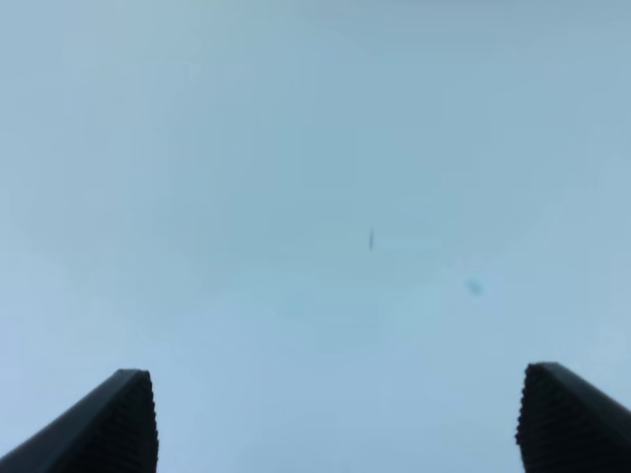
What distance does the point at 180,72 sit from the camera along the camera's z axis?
338 mm

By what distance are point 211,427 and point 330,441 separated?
0.07m

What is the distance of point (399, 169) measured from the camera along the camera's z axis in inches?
13.47

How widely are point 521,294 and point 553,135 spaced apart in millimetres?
93

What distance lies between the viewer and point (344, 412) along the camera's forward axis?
350 millimetres

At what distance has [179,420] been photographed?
347 mm

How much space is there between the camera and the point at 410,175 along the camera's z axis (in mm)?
342

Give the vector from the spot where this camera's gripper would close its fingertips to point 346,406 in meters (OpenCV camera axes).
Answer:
(0.012, 0.067, 0.226)

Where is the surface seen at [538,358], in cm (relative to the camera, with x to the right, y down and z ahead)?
(12.8, 6.9, 35.3)

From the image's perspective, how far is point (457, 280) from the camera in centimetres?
34.7

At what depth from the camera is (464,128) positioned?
1.125 ft

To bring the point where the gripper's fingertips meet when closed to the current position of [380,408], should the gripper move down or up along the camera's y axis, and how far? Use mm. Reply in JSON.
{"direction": "down", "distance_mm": 68}

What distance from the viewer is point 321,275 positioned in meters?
0.34

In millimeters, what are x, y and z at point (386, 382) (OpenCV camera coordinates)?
(38, 83, 349)

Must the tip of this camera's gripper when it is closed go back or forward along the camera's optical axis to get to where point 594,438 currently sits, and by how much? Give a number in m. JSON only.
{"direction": "back", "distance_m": 0.030}

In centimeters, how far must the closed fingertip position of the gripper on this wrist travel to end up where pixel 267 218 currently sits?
22.3

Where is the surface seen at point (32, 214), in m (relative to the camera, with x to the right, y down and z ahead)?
(-0.161, -0.014, 0.336)

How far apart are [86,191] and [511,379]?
26.7 cm

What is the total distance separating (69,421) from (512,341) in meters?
0.30

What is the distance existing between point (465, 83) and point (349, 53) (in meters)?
0.07

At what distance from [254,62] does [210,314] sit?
0.477 ft

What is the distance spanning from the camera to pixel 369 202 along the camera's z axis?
342 mm
